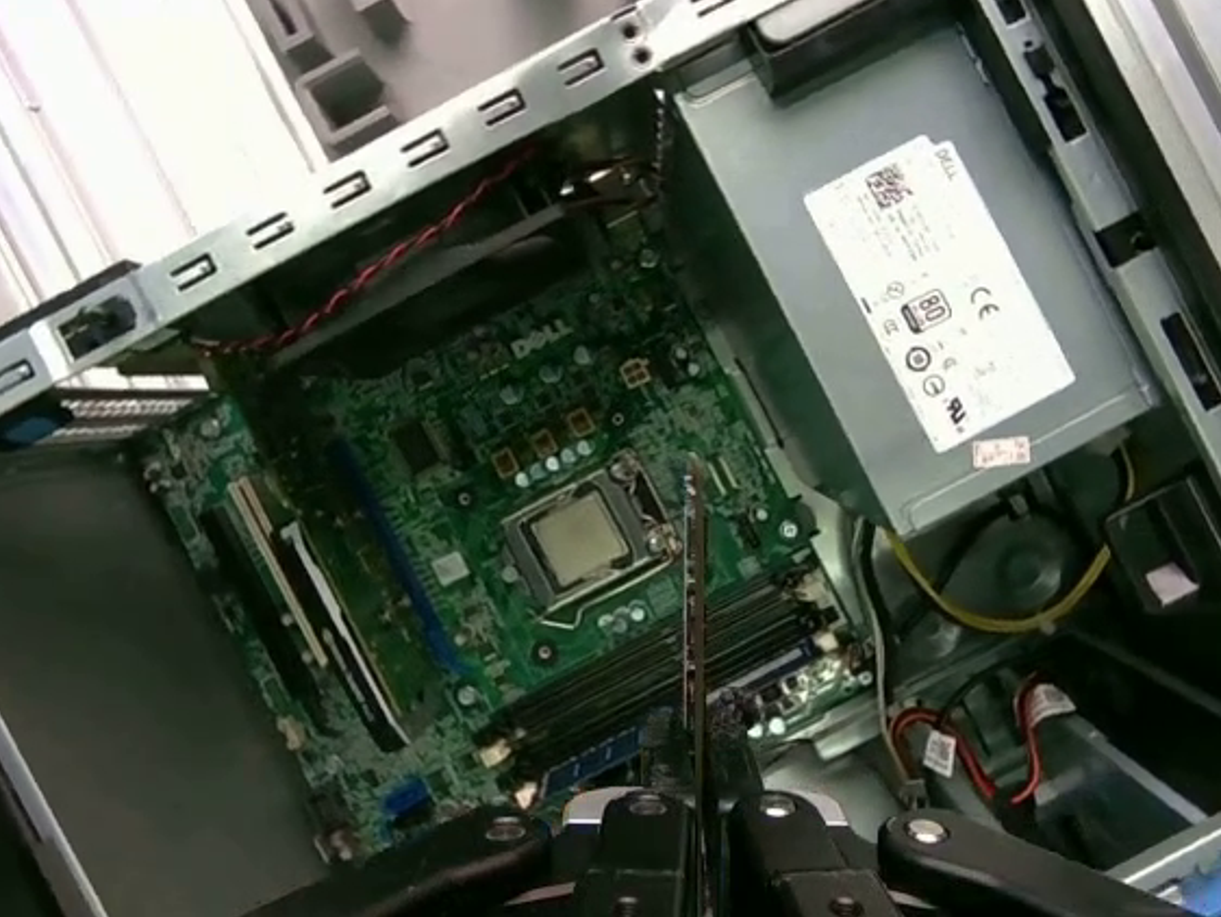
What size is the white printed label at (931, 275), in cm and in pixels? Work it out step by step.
True span ≈ 7.8 cm
Opposite edges: (871, 161), (1007, 418)
Apparent span = √((1007 - 871)² + (418 - 161)²) = 291 px
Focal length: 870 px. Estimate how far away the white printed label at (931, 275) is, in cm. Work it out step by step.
Distance from the camera = focal length · true span / apparent span = 870 · 7.8 / 291 = 23.3 cm
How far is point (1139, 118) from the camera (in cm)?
21.4
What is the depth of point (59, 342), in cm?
21.6
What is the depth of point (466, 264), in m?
0.230
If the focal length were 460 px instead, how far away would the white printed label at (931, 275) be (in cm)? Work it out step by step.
Distance from the camera = focal length · true span / apparent span = 460 · 7.8 / 291 = 12.3 cm
